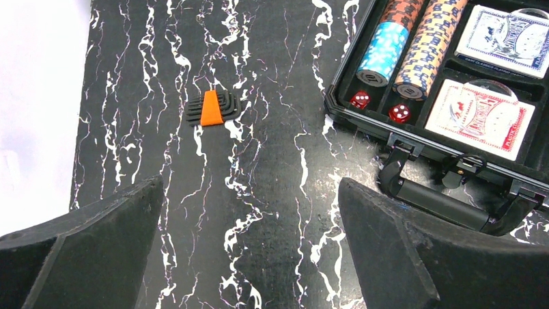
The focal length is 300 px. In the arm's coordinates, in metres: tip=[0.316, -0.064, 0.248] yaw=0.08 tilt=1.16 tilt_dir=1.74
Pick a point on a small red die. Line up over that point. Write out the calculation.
Small red die: at (399, 113)
Where the gripper would land: (288, 211)
Error right in the image ≈ 0.134 m
Error up in the image ≈ 0.108 m
Image right, in the arm's axes = (cos(yaw), sin(yaw)) = (cos(0.08), sin(0.08)) = (0.997, 0.080)
Image up, in the arm's axes = (-sin(yaw), cos(yaw)) = (-0.080, 0.997)
Move = error right × image right + error up × image up = 0.134 × (0.997, 0.080) + 0.108 × (-0.080, 0.997) = (0.125, 0.118) m
New position = tip + move = (0.316, -0.064) + (0.125, 0.118) = (0.441, 0.054) m
Length of the move = √(0.125² + 0.118²) = 0.172 m
Lined up to begin with (within 0.02 m)? 0.172 ≥ 0.02, so no
